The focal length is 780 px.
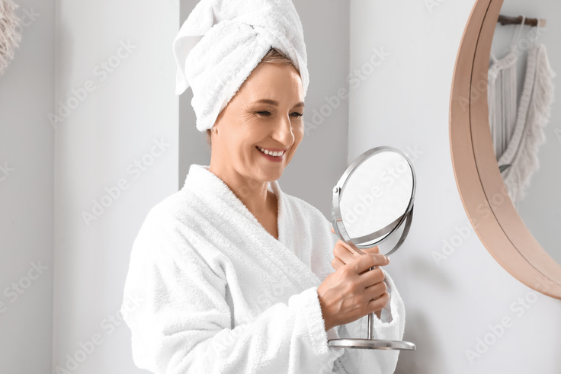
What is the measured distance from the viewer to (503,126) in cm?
156

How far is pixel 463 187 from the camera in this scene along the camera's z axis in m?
1.57

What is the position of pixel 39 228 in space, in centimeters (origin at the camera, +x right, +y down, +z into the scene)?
(-73, 12, 237)

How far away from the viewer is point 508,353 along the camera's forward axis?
1523 mm

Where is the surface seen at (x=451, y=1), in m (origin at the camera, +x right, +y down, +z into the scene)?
(0.38, -0.41, 1.72)

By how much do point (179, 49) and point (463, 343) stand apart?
2.87ft

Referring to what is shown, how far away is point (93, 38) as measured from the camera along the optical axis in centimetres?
226

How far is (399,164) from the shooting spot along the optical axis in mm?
1139

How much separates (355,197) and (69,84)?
1463 mm

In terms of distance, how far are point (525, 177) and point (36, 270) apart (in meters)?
1.50

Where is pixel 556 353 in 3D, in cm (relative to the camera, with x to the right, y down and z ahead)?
(51, 31, 143)

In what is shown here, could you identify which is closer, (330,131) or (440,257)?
(440,257)

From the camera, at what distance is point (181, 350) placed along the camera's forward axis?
96 centimetres

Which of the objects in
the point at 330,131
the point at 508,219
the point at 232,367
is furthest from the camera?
the point at 330,131

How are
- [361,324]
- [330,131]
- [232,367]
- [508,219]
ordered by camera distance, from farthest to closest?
[330,131], [508,219], [361,324], [232,367]

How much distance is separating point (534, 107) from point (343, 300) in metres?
0.77

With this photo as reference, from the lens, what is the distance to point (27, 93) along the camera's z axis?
2378mm

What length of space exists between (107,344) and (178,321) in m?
1.19

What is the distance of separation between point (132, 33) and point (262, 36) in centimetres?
104

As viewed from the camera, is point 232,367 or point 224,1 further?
point 224,1

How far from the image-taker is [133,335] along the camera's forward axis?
1.07 meters

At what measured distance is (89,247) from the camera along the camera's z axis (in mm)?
2202

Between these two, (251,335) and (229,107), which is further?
(229,107)
